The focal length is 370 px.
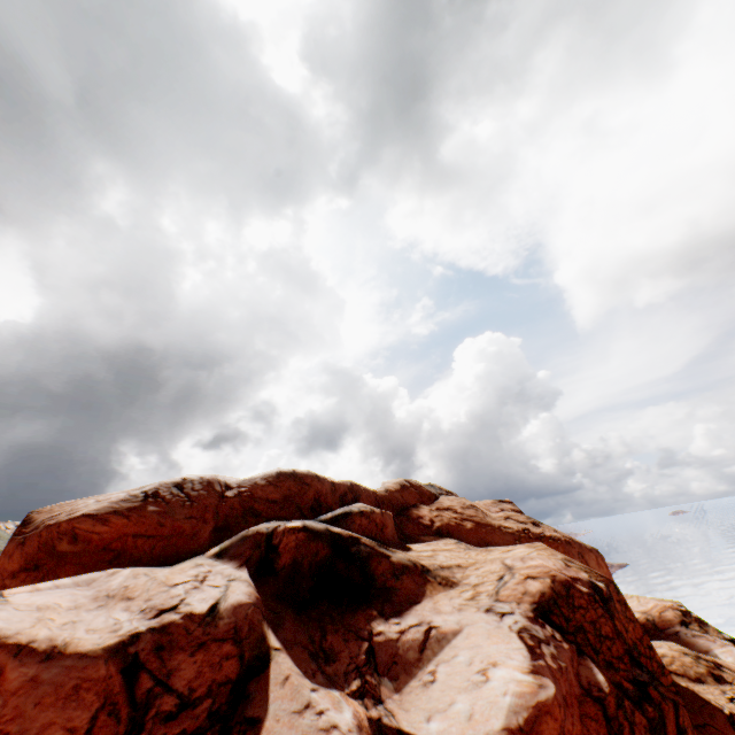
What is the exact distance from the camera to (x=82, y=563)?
766 inches

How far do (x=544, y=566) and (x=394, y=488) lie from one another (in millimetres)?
15897

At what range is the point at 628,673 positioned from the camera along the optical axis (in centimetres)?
1432

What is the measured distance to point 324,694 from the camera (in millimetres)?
12023

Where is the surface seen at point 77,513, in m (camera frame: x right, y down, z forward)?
(-16.34, 8.25, 20.70)

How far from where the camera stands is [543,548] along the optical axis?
21891 millimetres

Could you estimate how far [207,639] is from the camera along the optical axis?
13.1 m

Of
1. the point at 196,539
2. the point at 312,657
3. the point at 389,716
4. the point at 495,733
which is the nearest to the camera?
the point at 495,733

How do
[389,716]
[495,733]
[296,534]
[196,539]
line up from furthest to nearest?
[196,539] → [296,534] → [389,716] → [495,733]

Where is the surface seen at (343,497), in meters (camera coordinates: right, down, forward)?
(-1.80, 9.98, 28.14)

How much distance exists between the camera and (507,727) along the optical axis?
1053 cm

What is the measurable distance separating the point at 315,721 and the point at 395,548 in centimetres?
1224

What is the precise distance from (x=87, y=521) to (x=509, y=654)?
21.3 m

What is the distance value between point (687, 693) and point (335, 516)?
65.6 ft

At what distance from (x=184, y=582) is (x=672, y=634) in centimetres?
4171

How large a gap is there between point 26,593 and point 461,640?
17045 mm

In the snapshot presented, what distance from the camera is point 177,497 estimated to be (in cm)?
2323

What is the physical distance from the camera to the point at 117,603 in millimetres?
14141

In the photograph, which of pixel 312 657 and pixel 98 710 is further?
pixel 312 657

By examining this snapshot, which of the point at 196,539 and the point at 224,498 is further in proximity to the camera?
the point at 224,498

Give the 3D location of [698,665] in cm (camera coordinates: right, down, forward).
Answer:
(1883, 1694, 2089)

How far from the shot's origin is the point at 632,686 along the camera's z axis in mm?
13930

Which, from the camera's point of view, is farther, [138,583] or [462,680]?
[138,583]
